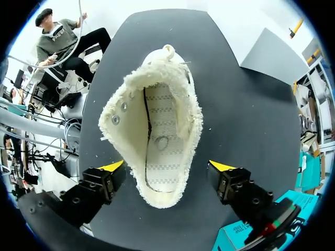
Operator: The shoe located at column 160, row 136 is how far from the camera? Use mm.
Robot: 179 mm
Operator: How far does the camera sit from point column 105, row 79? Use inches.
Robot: 9 in
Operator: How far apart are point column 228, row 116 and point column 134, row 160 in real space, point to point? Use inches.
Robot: 7 in
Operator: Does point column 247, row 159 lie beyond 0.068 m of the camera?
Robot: yes
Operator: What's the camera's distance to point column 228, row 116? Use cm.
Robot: 19 cm
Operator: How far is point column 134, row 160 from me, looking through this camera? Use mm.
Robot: 127 mm
